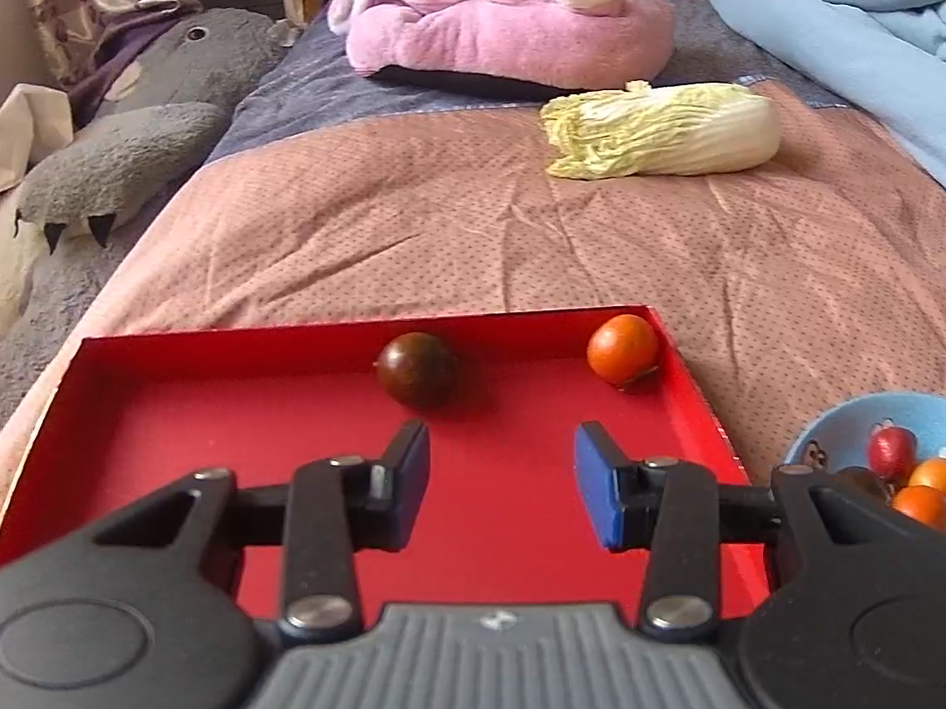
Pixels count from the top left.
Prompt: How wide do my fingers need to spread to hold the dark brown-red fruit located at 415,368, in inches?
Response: Roughly 1.6 in.

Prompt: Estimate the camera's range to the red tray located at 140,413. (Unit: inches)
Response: Roughly 11.6 in.

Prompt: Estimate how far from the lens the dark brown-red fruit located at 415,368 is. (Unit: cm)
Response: Roughly 30.1 cm.

